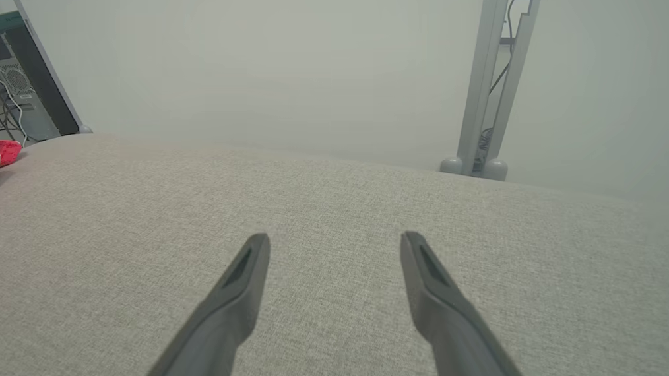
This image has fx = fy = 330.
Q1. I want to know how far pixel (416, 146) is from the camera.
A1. 62.2 cm

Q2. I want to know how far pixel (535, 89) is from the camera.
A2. 51.5 cm

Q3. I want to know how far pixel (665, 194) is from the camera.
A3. 51.6 cm

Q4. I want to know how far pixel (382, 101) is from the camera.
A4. 59.8 cm

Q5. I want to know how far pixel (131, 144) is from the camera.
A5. 45.3 cm

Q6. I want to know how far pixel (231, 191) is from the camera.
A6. 30.7 cm

